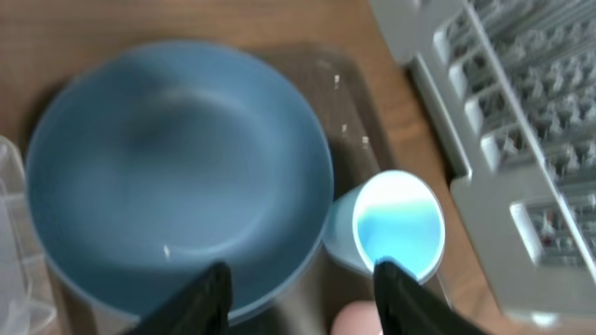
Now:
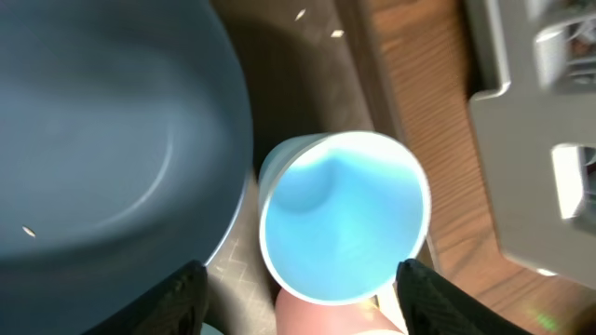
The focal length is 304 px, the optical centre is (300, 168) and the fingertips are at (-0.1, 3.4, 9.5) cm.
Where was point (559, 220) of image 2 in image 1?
[530, 263]
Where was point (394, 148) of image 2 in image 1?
[417, 187]
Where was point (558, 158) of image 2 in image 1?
[515, 214]
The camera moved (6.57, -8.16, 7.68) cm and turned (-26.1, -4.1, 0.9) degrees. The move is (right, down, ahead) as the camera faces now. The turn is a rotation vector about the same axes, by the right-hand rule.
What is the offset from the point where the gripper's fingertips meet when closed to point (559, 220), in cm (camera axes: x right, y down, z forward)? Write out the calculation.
Match in image 1: (530, 263)
Lens distortion: small
With the camera's turn undone = (530, 263) rotated by (26.1, 4.1, -0.9) degrees = (558, 119)
Shift in y = 119 - 220 = -101 px
Pixels from centre = 119 - 168 = -49 px
Depth = (focal length * move down - pixels from centre * move ahead) / shift = (304 * (-8.16) - (-49) * 7.68) / (-101) = (-2480.64 - (-376.32)) / (-101) = -2104.32 / (-101) = 20.8 cm
Right of the camera ≈ 18.0 cm
Down from the camera ≈ 3.6 cm
From the fingertips = (right, down, depth) - fingertips = (18.0, 3.6, 20.8) - (-0.1, 3.4, 9.5) = (18.1, 0.2, 11.3) cm
Between the fingers? no
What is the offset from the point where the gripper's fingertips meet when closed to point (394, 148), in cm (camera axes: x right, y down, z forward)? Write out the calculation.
Match in image 1: (417, 187)
Lens distortion: small
With the camera's turn undone = (417, 187) rotated by (26.1, 4.1, -0.9) degrees = (453, 38)
Shift in y = 38 - 148 = -110 px
Pixels from centre = 38 - 168 = -130 px
Depth = (focal length * move down - pixels from centre * move ahead) / shift = (304 * (-8.16) - (-130) * 7.68) / (-110) = (-2480.64 - (-998.4)) / (-110) = -1482.24 / (-110) = 13.5 cm
Right of the camera = (x - centre x) * depth / focal length = (394 - 300) * 13.5 / 304 = 4.2 cm
Down from the camera = (y - centre y) * depth / focal length = (148 - 168) * 13.5 / 304 = -0.9 cm
From the fingertips = (right, down, depth) - fingertips = (4.2, -0.9, 13.5) - (-0.1, 3.4, 9.5) = (4.3, -4.3, 4.0) cm
Between the fingers? no
